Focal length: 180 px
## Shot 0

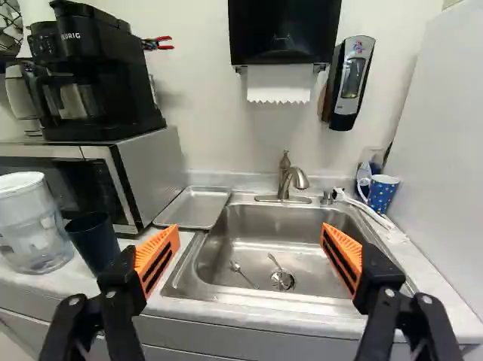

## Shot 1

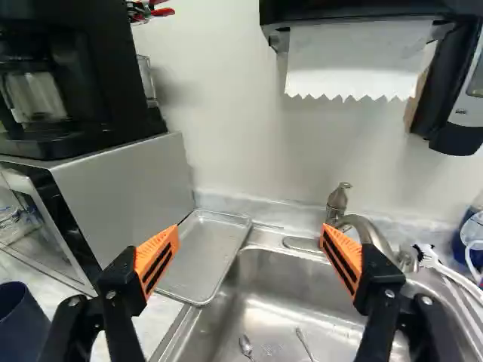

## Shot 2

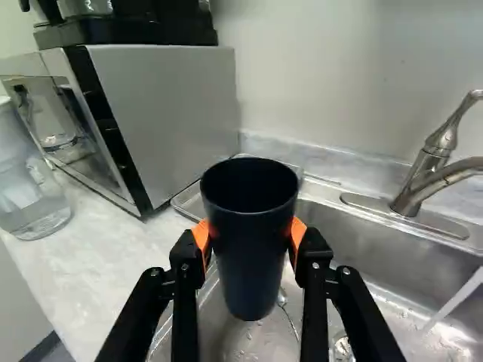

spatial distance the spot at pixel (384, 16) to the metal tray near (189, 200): 0.58 meters
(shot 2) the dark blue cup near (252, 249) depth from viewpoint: 0.12 meters
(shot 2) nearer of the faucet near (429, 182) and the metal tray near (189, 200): The faucet
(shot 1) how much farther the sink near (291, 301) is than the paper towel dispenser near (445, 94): 0.23 meters
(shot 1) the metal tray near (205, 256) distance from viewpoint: 0.53 meters
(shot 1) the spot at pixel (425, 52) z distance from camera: 0.37 meters
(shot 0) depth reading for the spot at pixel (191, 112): 0.81 meters
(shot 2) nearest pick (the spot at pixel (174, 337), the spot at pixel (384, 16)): The spot at pixel (174, 337)
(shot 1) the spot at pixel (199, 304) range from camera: 0.38 meters
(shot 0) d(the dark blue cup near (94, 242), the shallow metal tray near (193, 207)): 0.40 meters
